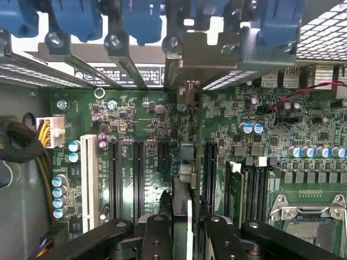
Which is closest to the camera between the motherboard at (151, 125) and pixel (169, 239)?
Pixel (169, 239)
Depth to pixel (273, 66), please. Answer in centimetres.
8.1cm
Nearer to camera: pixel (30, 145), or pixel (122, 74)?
Pixel (30, 145)
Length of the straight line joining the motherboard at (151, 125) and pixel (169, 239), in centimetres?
11.2cm
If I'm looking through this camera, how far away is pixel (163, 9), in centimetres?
7.1cm
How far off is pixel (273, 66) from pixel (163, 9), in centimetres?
4.4cm
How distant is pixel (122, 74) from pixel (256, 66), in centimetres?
12.7cm
